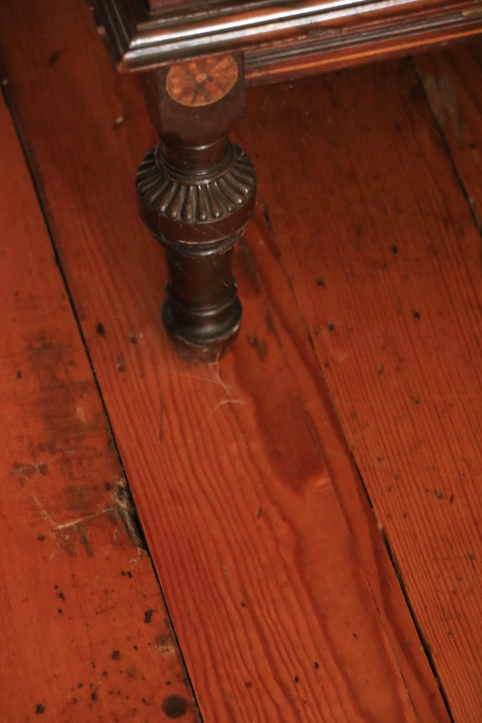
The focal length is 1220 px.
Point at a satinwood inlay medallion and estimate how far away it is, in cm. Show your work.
Position in the image: (202, 80)
Opposite edges: (167, 90), (237, 70)
Size in pixels = sqrt((237 - 167)^2 + (90 - 70)^2) = 73 px
True size: about 4.7 cm
Depth = focal length * true size / size in pixels = 1220 * 4.7 / 73 = 78.5 cm
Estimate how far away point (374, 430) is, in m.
1.08
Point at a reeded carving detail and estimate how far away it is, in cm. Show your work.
Position in the image: (198, 194)
Opposite edges: (137, 192), (254, 188)
Size in pixels = sqrt((254 - 137)^2 + (192 - 188)^2) = 117 px
True size: about 8.5 cm
Depth = focal length * true size / size in pixels = 1220 * 8.5 / 117 = 88.6 cm
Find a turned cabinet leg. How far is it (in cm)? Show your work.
Position in the image: (196, 198)
Opposite edges: (194, 61), (201, 361)
Size in pixels = sqrt((201 - 194)^2 + (361 - 61)^2) = 300 px
True size: about 21.9 cm
Depth = focal length * true size / size in pixels = 1220 * 21.9 / 300 = 89.1 cm
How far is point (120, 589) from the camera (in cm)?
102.2
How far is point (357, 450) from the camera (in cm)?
107.5
